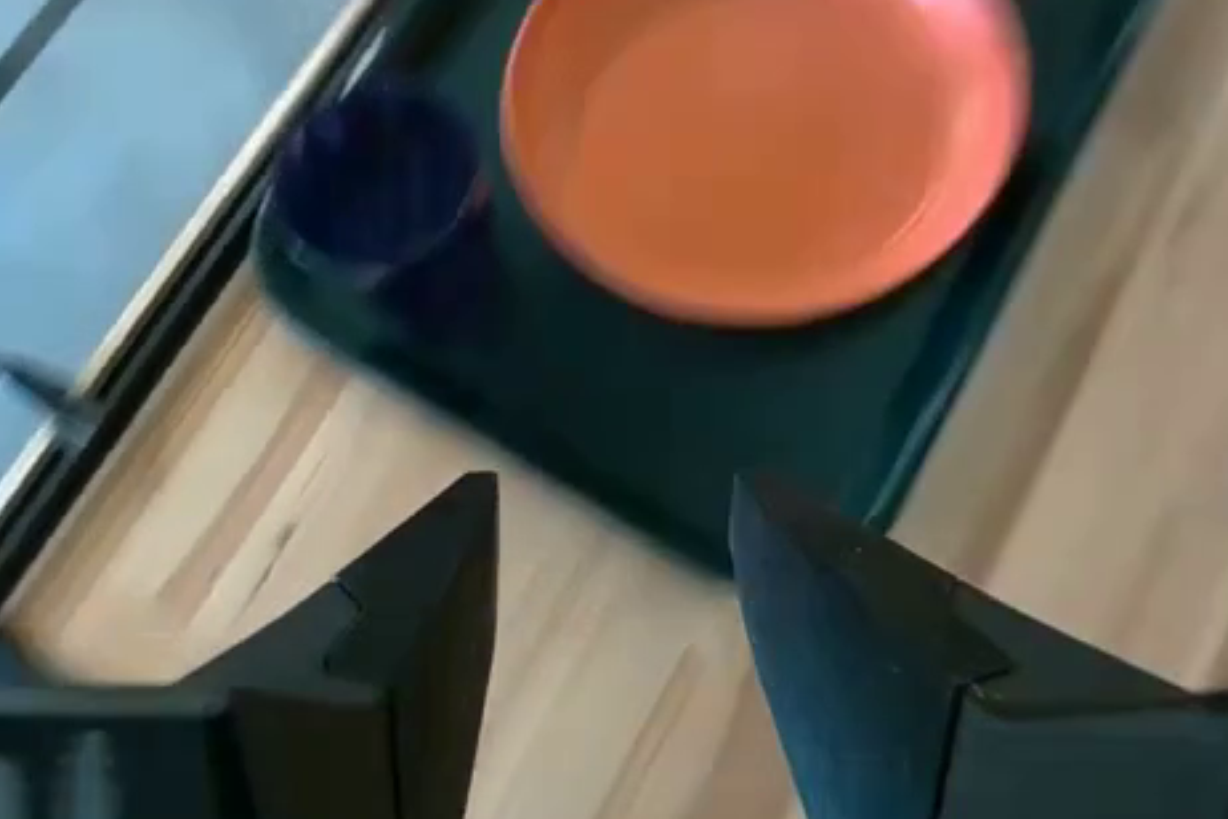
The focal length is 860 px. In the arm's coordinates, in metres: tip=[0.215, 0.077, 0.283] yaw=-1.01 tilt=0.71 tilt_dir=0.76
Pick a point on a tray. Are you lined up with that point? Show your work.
Tray: at (644, 405)
Where the gripper would land if lowered vertically: (687, 628)
Offset right in the image ≈ -0.015 m
Offset up in the image ≈ 0.104 m
Image right, in the arm's axes = (cos(yaw), sin(yaw)) = (cos(-1.01), sin(-1.01)) = (0.532, -0.847)
Image up, in the arm's axes = (-sin(yaw), cos(yaw)) = (0.847, 0.532)
Move = offset right · image right + offset up · image up = -0.015 · (0.532, -0.847) + 0.104 · (0.847, 0.532) = (0.080, 0.068) m
New position = tip + move = (0.215, 0.077) + (0.080, 0.068) = (0.295, 0.145) m
Distance to move = √(0.080² + 0.068²) = 0.105 m
Lined up (within 0.02 m)? 0.105 ≥ 0.02, so no
